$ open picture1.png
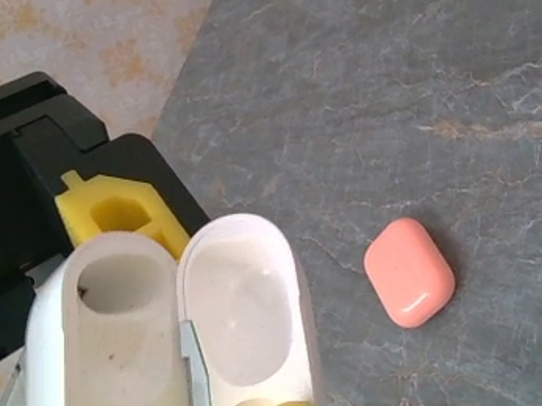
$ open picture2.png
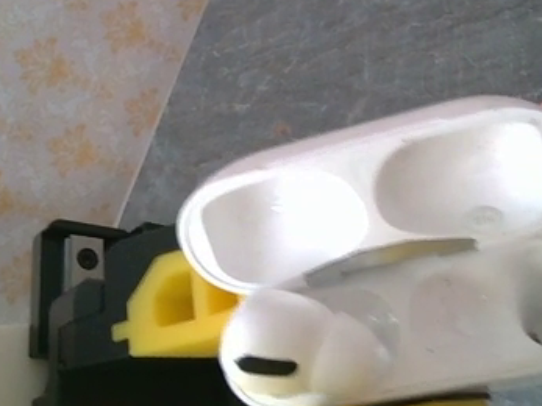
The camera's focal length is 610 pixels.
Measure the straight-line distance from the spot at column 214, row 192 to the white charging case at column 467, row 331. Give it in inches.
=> My estimate is 1.8 inches.
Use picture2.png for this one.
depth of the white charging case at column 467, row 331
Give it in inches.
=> Close to 3.8 inches.
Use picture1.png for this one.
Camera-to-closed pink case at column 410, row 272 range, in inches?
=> Close to 13.0 inches.
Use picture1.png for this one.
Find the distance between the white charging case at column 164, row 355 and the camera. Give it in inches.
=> 4.2 inches, roughly.
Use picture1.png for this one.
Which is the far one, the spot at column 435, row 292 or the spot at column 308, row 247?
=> My answer is the spot at column 308, row 247.
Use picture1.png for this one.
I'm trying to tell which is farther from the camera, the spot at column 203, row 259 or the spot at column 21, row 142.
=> My answer is the spot at column 21, row 142.
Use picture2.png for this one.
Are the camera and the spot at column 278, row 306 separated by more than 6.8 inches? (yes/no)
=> No.
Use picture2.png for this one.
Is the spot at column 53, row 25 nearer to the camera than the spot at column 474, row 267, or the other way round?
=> I'd say the spot at column 474, row 267.
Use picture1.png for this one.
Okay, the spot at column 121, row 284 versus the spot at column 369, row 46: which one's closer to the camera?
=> That would be the spot at column 121, row 284.
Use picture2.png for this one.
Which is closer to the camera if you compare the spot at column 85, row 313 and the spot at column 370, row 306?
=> The spot at column 370, row 306 is nearer the lens.
